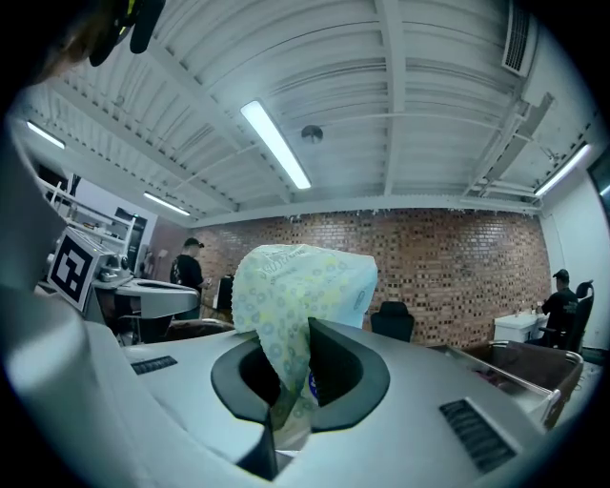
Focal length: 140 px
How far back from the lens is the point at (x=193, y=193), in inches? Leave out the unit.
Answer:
155.5
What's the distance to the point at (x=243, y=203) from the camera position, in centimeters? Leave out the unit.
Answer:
452.8
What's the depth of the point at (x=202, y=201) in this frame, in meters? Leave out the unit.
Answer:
4.478
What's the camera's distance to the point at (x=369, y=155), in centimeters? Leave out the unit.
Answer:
225.9
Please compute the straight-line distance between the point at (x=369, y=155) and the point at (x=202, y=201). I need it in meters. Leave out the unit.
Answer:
5.222
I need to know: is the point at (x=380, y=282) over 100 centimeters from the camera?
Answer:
Yes.
